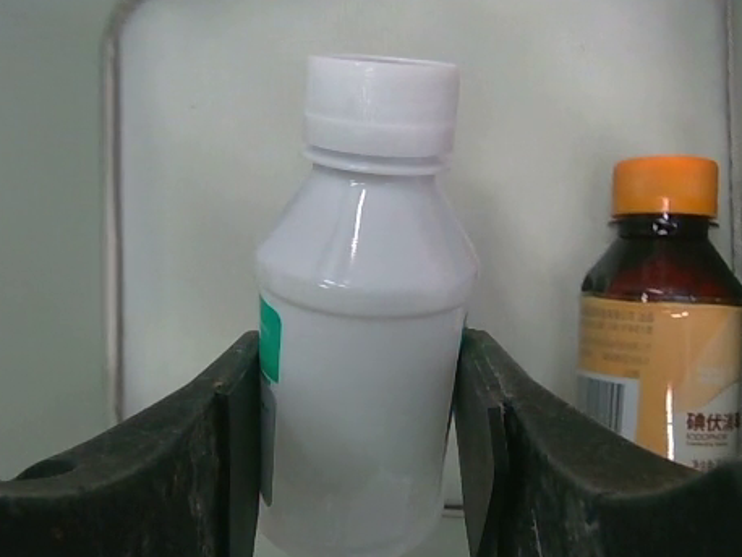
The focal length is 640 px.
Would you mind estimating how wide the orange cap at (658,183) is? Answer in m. 0.016 m
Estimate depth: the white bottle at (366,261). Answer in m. 0.108 m
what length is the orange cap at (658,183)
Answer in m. 0.027 m
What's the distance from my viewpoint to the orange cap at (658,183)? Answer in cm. 17.2 cm
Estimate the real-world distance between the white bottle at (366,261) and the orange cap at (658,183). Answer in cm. 10.2 cm
